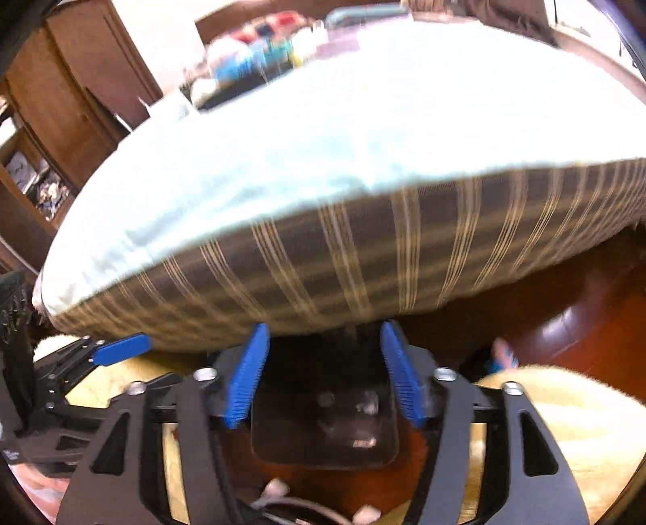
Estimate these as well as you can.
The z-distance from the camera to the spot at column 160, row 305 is 7.4 inches.
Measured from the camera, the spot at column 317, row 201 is 4.9 inches away.
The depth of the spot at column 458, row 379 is 2.7 inches.
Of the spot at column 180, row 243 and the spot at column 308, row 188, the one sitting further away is the spot at column 180, row 243.
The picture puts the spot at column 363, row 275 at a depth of 6.5 inches.
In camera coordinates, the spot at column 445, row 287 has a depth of 7.9 inches.
